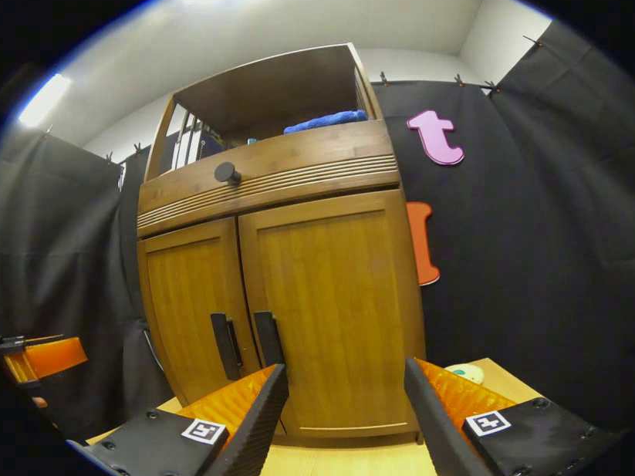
**Question:** From where this photo was taken, how far away is the spot at pixel 436,319?
**Answer:** roughly 79.0 centimetres

**Question:** The spot at pixel 292,232 and the spot at pixel 139,254: distance?
**Answer:** roughly 37.1 centimetres

**Question:** the camera and the spot at pixel 322,161 more than 72 centimetres apart? Return a boolean.
**Answer:** false

